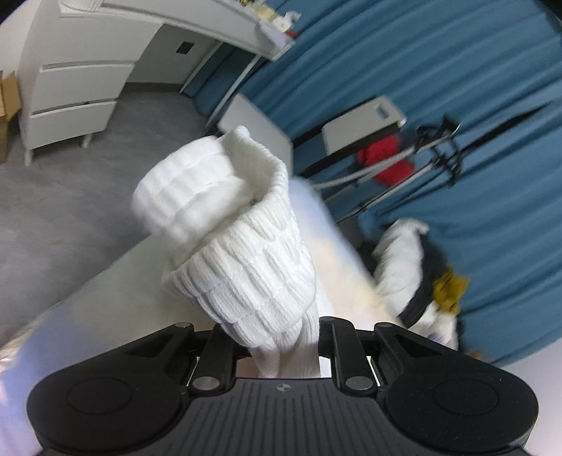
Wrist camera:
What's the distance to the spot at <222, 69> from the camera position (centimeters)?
about 136 centimeters
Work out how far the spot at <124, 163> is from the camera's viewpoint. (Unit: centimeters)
about 96 centimeters
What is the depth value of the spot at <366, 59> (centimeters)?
about 110 centimeters
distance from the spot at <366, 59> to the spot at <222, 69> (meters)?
about 0.88 meters
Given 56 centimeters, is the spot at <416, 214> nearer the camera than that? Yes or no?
no
